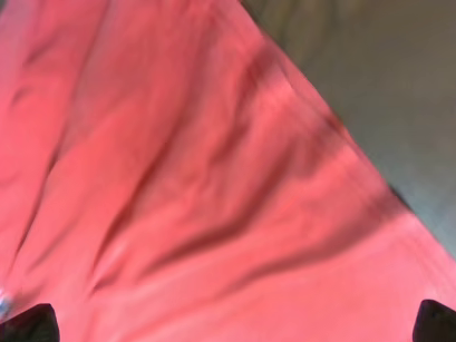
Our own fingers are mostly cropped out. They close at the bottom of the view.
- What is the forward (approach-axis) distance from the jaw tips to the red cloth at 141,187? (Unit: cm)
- 19.1 cm
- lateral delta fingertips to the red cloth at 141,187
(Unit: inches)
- 2.9 in left
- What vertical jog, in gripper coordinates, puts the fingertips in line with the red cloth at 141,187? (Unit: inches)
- 1.5 in down
